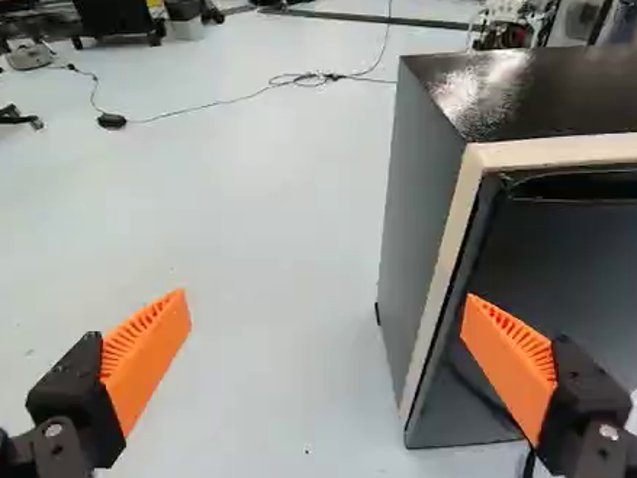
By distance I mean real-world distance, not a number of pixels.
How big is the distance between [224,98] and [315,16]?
2745 mm

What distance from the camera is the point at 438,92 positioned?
1.631 ft

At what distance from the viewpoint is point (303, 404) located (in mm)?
913

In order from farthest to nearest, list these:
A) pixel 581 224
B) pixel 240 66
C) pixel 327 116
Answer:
1. pixel 240 66
2. pixel 327 116
3. pixel 581 224

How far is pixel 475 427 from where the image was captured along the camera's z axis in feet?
2.580

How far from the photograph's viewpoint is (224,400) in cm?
93.0

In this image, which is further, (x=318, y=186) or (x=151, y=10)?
(x=151, y=10)

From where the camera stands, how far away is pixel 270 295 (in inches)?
46.19

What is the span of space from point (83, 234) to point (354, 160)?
1.256 metres

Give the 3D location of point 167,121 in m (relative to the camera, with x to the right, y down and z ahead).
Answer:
(-0.956, -0.749, 2.204)

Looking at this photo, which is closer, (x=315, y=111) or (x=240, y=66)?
(x=315, y=111)

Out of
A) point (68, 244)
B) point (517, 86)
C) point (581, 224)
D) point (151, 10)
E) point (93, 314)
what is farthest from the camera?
point (151, 10)

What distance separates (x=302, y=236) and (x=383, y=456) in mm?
789

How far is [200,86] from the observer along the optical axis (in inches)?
103.33

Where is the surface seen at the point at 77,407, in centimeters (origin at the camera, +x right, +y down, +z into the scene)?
(-7.5, 5.3, 11.3)

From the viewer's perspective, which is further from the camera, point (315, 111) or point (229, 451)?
point (315, 111)

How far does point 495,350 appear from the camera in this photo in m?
0.151

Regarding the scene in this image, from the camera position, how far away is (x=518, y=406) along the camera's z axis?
0.131m

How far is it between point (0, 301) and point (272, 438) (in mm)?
1052

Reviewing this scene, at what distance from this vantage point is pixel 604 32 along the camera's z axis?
261.7cm

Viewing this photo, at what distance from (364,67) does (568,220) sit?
2858mm

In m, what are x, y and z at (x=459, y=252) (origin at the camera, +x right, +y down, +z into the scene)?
(0.180, 0.017, 0.438)

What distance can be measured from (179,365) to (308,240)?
0.613 metres
